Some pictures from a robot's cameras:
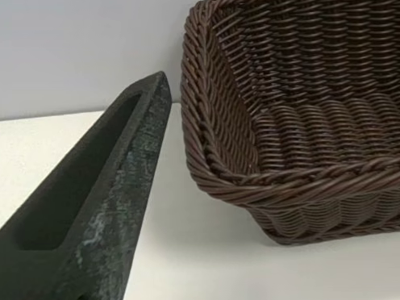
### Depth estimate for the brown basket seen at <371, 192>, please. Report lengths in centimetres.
25.7cm.

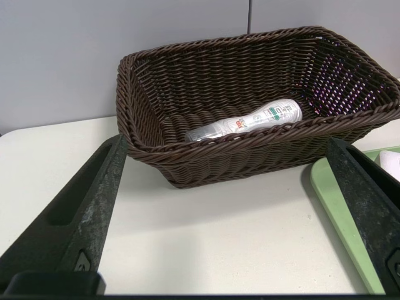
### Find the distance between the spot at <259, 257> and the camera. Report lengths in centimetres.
26.5cm.

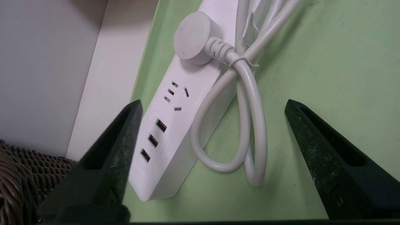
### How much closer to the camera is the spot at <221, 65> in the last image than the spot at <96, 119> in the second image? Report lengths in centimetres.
30.6cm.

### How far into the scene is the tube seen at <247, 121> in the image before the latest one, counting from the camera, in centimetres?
32.9cm.

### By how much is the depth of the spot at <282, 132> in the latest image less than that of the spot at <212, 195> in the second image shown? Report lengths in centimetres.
19.0cm.

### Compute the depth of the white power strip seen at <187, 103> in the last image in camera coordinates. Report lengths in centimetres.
14.1cm.

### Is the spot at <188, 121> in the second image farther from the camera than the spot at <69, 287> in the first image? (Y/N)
Y.

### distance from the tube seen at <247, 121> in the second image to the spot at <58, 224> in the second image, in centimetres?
27.9cm.

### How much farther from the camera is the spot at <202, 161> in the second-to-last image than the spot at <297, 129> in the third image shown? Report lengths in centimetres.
16.2cm.

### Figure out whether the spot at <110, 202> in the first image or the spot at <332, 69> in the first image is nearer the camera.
The spot at <110, 202> in the first image.

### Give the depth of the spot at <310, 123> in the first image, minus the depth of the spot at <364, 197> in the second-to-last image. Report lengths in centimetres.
32.4cm.

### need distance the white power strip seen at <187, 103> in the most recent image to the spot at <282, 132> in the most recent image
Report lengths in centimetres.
6.5cm.

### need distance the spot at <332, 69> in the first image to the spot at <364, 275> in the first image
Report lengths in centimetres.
17.2cm.

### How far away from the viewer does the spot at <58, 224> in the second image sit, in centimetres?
7.4cm.

